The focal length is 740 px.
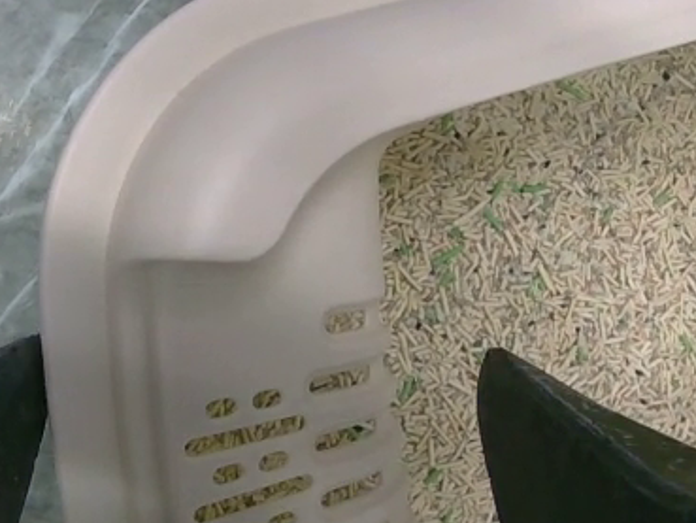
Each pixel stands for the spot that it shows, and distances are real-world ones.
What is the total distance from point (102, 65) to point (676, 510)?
7.58 inches

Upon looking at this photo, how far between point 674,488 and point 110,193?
0.093m

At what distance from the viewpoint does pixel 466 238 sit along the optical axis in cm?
24.7

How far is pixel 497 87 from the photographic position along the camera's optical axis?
13.8 centimetres

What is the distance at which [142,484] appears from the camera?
131 millimetres

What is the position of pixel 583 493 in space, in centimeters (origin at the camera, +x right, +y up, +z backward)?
(3.0, -3.0, -9.6)

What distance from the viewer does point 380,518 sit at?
0.525 feet

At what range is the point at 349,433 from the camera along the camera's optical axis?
153 millimetres

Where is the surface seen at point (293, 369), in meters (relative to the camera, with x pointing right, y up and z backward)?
(-0.011, -0.021, -0.141)

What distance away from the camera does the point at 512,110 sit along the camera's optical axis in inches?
10.10

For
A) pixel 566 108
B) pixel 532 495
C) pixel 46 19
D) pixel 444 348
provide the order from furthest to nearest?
pixel 566 108, pixel 444 348, pixel 46 19, pixel 532 495

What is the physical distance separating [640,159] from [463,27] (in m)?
0.174

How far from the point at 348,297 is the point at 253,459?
3.6 centimetres

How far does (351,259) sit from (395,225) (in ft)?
0.309

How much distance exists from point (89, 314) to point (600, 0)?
112mm

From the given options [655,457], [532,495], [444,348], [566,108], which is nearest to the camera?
[655,457]

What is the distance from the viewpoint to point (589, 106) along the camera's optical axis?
271mm

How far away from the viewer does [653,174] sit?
0.948 ft

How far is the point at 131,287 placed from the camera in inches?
4.90

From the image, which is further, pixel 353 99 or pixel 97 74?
pixel 97 74

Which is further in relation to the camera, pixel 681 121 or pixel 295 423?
pixel 681 121

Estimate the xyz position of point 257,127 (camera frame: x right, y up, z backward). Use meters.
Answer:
(-0.015, 0.022, -0.121)

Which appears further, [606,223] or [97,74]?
[606,223]
